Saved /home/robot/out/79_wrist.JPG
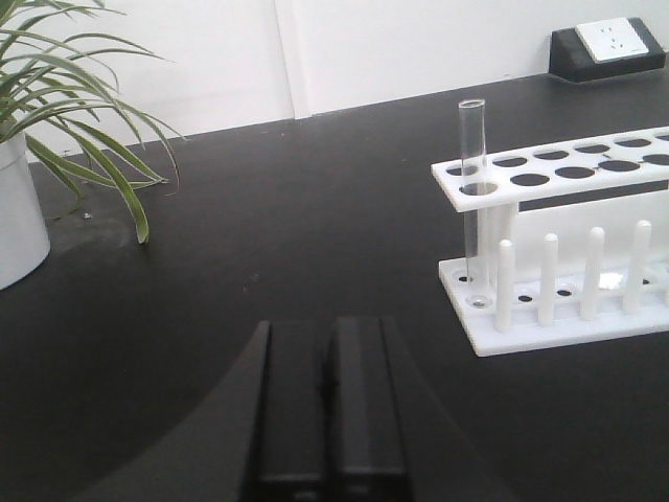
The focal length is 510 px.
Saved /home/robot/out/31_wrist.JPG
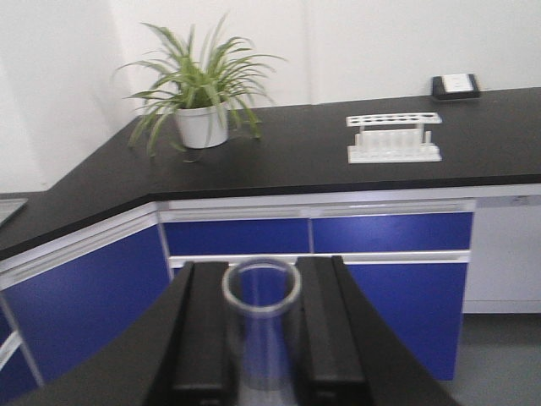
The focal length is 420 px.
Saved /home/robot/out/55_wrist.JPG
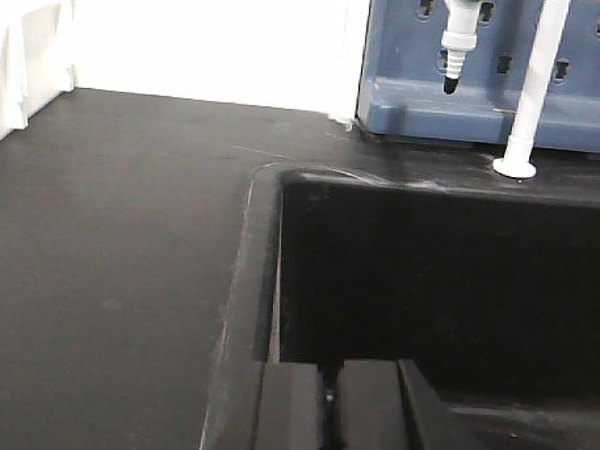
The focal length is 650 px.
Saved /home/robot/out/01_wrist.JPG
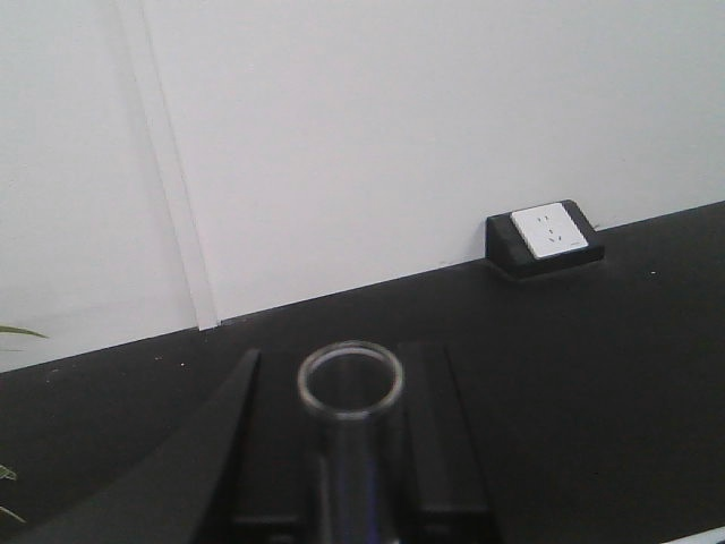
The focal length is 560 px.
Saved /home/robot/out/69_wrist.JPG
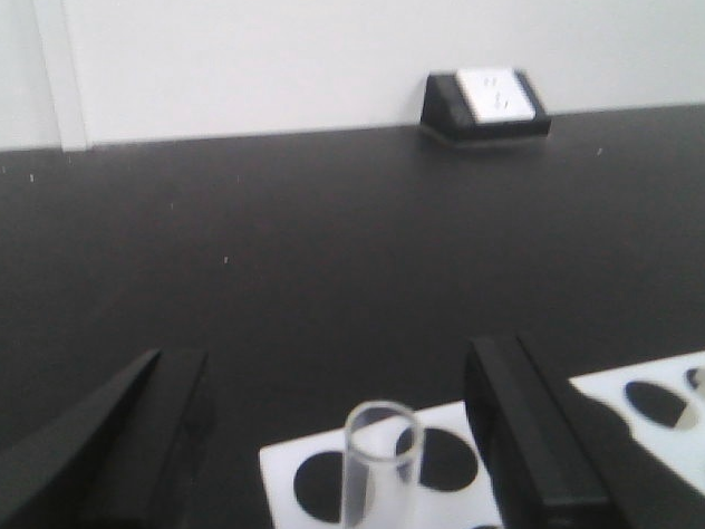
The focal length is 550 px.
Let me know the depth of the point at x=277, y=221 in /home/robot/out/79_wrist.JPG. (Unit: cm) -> 54.1
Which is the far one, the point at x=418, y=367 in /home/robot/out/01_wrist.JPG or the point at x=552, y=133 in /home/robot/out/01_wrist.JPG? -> point at x=552, y=133 in /home/robot/out/01_wrist.JPG
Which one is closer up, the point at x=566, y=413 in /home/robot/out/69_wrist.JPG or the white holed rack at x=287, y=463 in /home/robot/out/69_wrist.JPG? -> point at x=566, y=413 in /home/robot/out/69_wrist.JPG
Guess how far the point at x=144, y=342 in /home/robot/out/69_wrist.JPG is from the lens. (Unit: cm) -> 34.1
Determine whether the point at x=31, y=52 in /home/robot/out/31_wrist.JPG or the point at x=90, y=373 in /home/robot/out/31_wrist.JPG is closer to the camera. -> point at x=90, y=373 in /home/robot/out/31_wrist.JPG
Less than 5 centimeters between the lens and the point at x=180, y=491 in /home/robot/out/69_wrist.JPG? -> No.
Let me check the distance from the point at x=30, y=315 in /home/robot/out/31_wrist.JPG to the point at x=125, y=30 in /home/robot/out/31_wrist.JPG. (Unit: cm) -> 106.1
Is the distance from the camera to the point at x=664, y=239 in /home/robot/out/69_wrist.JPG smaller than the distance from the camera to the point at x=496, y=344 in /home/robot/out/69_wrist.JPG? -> No.
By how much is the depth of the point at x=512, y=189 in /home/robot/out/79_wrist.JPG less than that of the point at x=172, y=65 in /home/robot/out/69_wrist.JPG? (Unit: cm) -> 27.1
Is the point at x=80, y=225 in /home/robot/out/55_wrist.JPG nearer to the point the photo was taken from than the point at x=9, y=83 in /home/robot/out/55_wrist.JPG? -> Yes.
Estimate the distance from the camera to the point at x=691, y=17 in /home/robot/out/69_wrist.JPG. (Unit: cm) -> 83.4
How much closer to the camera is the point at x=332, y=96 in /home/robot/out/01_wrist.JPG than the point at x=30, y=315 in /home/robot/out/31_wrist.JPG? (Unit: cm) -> 22.7
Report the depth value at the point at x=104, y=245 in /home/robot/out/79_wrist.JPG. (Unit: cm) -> 54.7
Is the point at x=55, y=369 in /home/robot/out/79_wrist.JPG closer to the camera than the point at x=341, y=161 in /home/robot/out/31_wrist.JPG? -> Yes.
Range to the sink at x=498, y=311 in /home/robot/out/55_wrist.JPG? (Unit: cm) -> 67.6
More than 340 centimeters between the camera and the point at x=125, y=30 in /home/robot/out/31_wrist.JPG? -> No.
